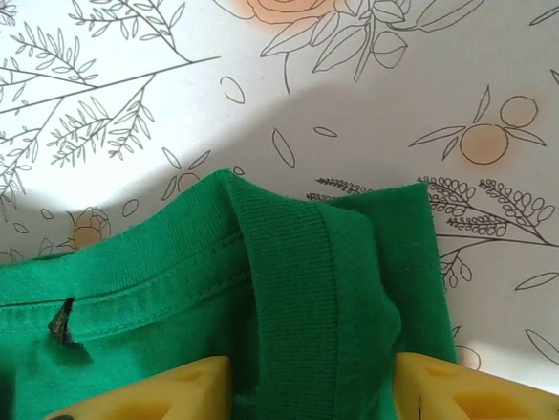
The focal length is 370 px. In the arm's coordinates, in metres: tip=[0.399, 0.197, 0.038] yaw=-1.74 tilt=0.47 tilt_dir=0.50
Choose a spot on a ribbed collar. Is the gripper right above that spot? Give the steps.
Ribbed collar: at (287, 287)
Spot straight below the gripper: (313, 371)
Gap right in the image ~ -0.004 m
Gap up in the image ~ 0.023 m
Image right, in the arm's axes = (cos(yaw), sin(yaw)) = (cos(-1.74), sin(-1.74)) = (-0.168, -0.986)
Image up, in the arm's axes = (-sin(yaw), cos(yaw)) = (0.986, -0.168)
Move = gap right * image right + gap up * image up = -0.004 * (-0.168, -0.986) + 0.023 * (0.986, -0.168) = (0.023, 0.000) m
New position = tip + move = (0.399, 0.197) + (0.023, 0.000) = (0.422, 0.197) m
Distance to move = sqrt(0.023**2 + 0.000**2) = 0.023 m
Lined up (within 0.02 m)? 0.023 >= 0.02, so no
